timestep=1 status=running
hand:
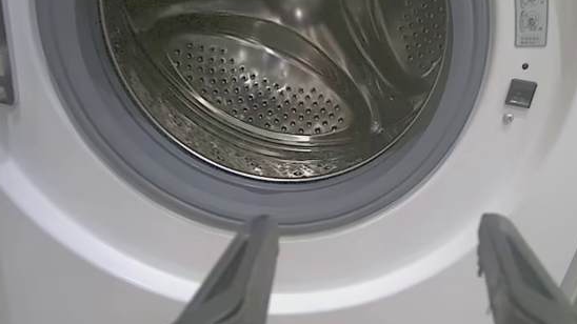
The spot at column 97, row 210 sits 49.4 cm from the camera.
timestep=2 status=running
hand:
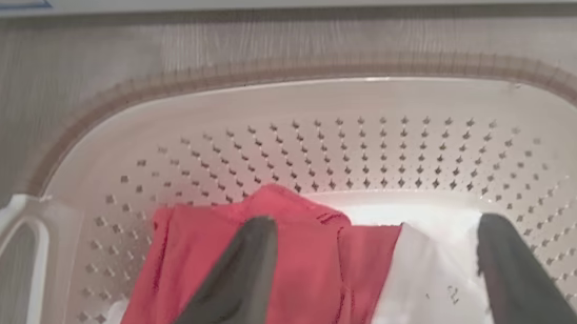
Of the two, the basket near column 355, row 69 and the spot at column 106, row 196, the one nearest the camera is the basket near column 355, row 69.
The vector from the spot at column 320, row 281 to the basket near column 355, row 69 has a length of 12.6 cm.
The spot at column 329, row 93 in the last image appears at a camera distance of 28.4 cm.
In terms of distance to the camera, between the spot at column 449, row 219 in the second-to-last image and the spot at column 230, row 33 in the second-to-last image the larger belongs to the spot at column 230, row 33 in the second-to-last image.
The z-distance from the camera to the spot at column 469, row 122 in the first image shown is 42.0 cm.
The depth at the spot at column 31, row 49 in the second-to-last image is 42.9 cm.
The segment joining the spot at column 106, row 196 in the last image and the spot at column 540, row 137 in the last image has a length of 24.1 cm.
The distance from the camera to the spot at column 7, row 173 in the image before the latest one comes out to 47.6 cm.
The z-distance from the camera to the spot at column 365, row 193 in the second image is 37.5 cm.
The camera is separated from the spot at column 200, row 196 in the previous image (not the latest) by 47.9 cm.
